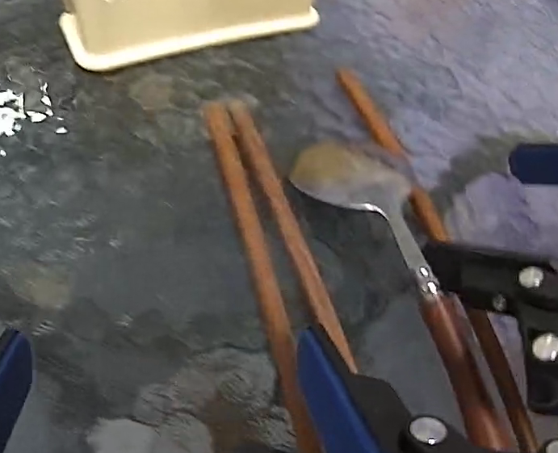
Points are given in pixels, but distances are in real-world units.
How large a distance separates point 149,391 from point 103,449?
0.072 feet

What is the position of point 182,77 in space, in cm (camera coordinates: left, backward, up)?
(4.4, -22.0, 7.0)

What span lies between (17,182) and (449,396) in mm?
173

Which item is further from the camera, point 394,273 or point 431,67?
point 431,67

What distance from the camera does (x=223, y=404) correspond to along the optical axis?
135 millimetres

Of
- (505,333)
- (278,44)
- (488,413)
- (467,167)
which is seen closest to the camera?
(488,413)

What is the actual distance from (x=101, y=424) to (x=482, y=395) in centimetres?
11.0

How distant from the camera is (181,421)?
13.0 centimetres

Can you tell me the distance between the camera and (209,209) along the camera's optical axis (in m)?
0.176

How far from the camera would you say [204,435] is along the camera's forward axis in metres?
0.129

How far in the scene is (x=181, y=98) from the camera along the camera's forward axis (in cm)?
21.0

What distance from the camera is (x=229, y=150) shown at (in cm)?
18.4

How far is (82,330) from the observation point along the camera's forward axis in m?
0.141

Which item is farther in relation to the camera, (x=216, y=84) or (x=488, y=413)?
(x=216, y=84)

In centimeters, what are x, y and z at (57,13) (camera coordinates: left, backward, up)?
(12.3, -24.6, 12.5)

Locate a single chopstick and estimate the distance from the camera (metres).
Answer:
(370, 119), 0.211 metres

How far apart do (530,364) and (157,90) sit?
0.601 ft

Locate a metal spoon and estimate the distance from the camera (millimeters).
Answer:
(344,176), 175 millimeters

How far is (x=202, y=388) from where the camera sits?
0.449 feet
